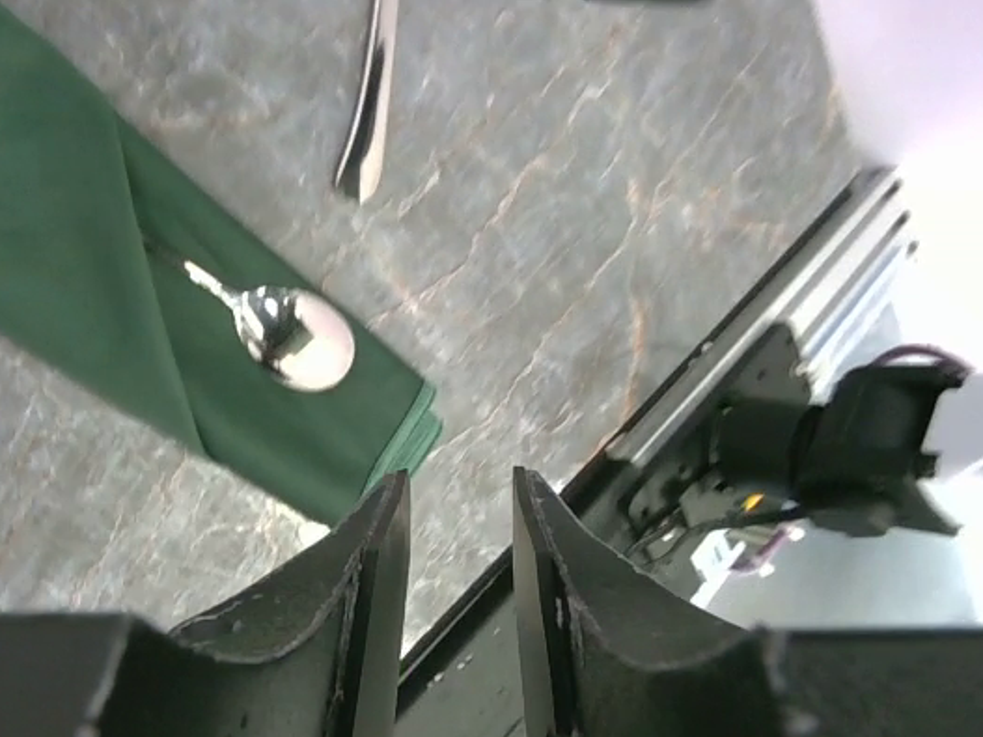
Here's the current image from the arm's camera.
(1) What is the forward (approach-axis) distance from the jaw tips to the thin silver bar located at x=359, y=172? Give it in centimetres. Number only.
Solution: 20.3
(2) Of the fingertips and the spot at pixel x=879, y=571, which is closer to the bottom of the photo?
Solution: The spot at pixel x=879, y=571
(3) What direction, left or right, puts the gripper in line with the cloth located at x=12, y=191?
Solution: left
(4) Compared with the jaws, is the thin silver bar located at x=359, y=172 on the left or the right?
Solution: left
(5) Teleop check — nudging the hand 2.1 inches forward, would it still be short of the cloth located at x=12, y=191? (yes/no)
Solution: Yes
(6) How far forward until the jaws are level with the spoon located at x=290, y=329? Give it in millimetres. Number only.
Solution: 125
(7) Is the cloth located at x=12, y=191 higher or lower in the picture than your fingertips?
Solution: Higher
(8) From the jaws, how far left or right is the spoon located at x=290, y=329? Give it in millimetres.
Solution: left by 68
